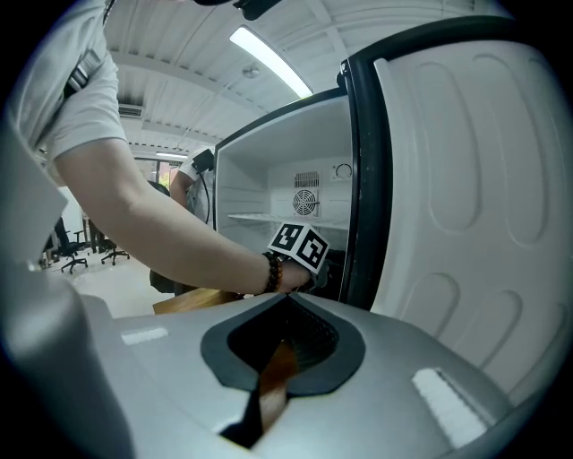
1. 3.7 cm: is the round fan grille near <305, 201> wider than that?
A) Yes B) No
A)
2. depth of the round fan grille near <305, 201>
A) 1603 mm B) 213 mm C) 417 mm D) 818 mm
C)
